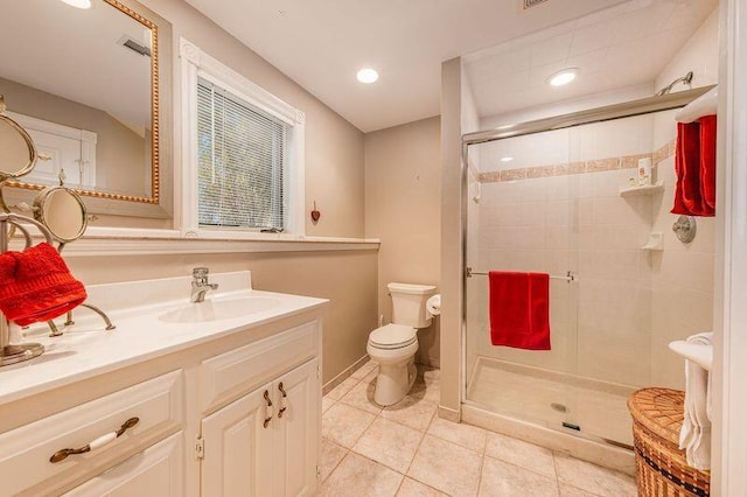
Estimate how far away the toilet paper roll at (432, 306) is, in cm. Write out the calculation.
Edges: (435, 294), (435, 316)
Actual size ≈ 18.1 cm
Size in the image = 316 − 294 = 22 px
Focal length ≈ 260 px
Depth = focal length × actual size / size in the image = 260 × 18.1 / 22 = 213.9 cm
